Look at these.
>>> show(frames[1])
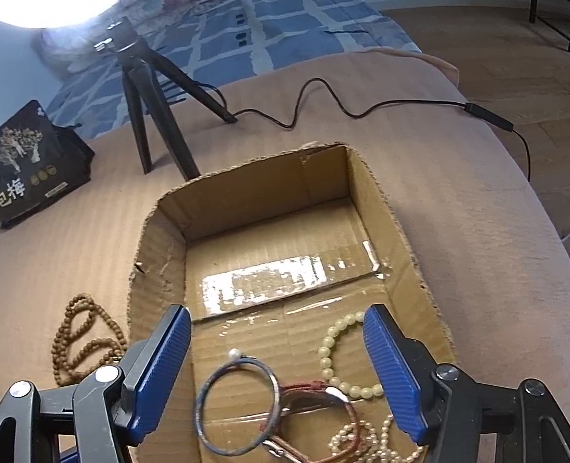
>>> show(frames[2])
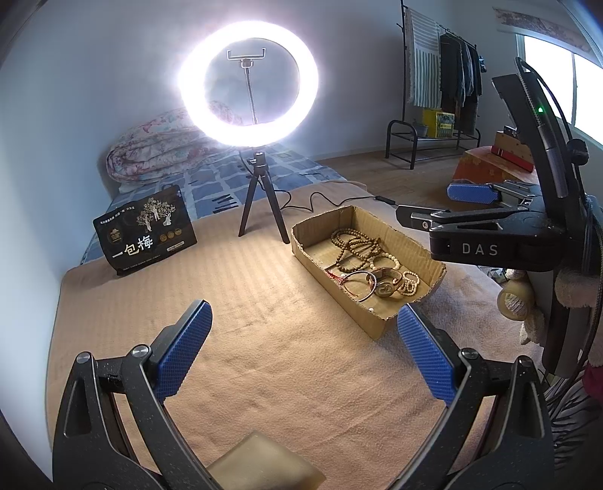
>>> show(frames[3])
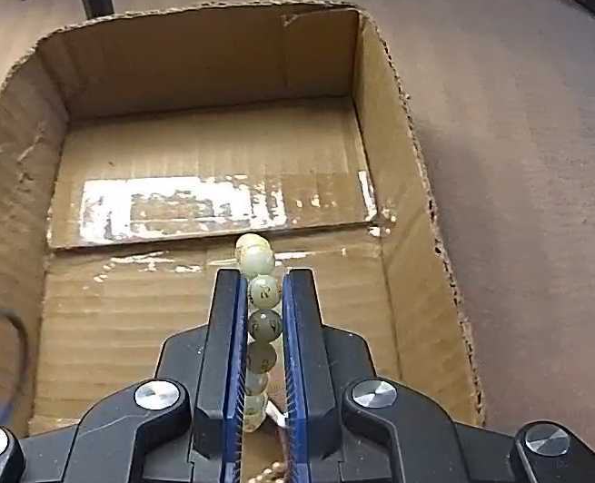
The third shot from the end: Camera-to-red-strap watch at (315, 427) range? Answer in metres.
0.179 m from the camera.

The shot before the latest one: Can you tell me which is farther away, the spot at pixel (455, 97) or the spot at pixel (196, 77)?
It's the spot at pixel (455, 97).

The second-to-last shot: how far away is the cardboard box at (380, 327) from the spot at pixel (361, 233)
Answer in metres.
Estimated: 0.259 m.

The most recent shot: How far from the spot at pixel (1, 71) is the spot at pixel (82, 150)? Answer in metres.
approx 0.110 m

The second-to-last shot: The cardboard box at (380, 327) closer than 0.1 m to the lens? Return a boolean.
False

